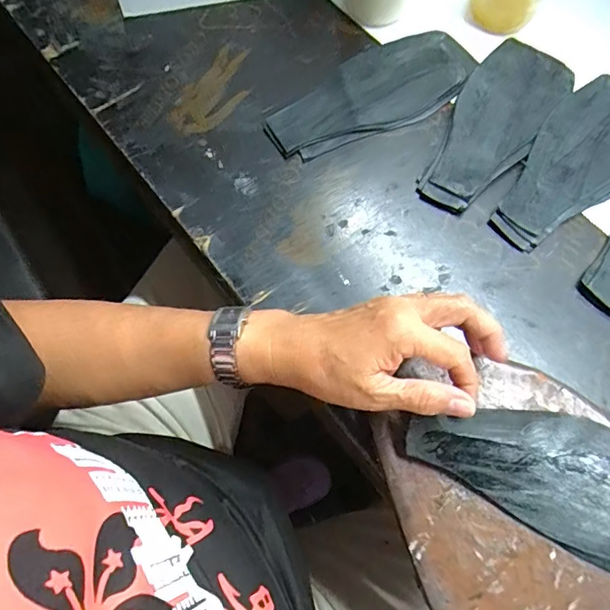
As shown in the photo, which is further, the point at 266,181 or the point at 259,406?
the point at 259,406

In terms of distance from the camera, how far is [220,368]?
1.043 ft

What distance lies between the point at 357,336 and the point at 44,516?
0.184 meters

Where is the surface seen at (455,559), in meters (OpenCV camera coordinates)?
(0.095, 0.160, 0.300)

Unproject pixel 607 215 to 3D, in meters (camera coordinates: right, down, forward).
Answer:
(0.258, -0.076, 0.406)

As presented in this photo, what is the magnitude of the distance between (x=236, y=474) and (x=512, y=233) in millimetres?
300

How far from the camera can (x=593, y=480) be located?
0.311m

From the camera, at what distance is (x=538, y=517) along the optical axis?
0.305 metres

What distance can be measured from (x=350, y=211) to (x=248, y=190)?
89mm

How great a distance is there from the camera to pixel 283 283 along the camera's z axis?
0.381m

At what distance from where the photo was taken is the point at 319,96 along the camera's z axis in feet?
1.395

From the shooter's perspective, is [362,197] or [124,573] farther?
[362,197]

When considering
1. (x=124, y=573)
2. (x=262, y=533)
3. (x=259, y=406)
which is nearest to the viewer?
(x=124, y=573)

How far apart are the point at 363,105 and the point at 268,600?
0.387 metres

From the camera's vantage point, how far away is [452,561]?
30.0 centimetres

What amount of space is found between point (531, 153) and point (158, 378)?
0.355 meters

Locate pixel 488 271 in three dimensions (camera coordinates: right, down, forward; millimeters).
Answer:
(148, -27, 386)

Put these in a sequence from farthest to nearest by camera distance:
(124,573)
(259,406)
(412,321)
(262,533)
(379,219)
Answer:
(259,406)
(379,219)
(262,533)
(412,321)
(124,573)

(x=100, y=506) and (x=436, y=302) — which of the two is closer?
(x=100, y=506)

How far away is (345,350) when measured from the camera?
0.295 m

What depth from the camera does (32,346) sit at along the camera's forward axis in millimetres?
312

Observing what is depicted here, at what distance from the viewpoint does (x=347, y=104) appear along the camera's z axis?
42.5 centimetres

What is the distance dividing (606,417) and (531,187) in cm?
19.2
